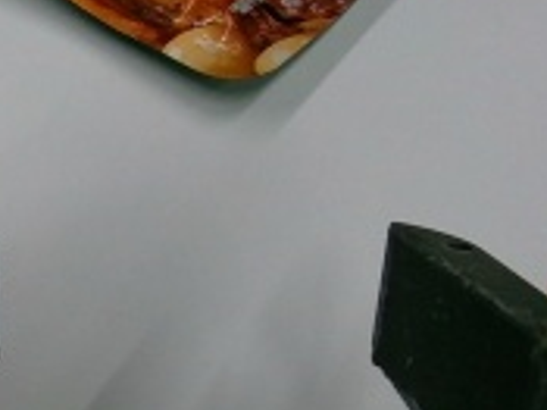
Of the two, the spot at pixel (x=289, y=242) and the spot at pixel (x=398, y=123), which one is farther back?
the spot at pixel (x=398, y=123)
From this vantage point, how far off is the spot at pixel (x=148, y=136), in cm?
16.9cm
The spot at pixel (x=295, y=42) is how far from the spot at pixel (x=367, y=114), in cm?
2.6cm
Measure the straight-line distance from the spot at pixel (x=185, y=48) to the spot at pixel (x=398, y=123). (Unit: cm)
5.8cm
Based on this photo, what's the distance between the spot at pixel (x=148, y=136) and the spot at pixel (x=289, y=242), in cm?
4.4cm
camera distance: the spot at pixel (x=185, y=48) less than the spot at pixel (x=160, y=273)? Return a boolean.
false
